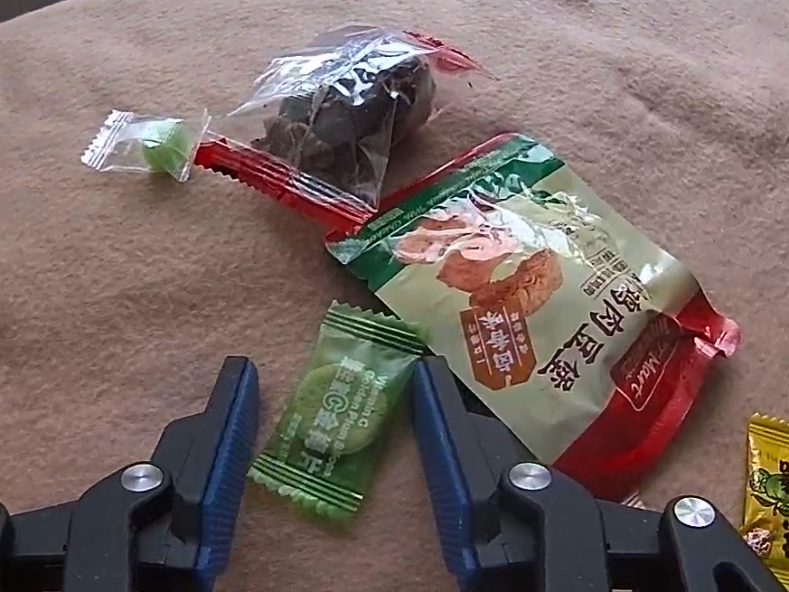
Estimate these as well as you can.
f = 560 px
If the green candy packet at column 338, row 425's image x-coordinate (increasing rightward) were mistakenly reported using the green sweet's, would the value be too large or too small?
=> too small
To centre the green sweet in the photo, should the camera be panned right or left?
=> left
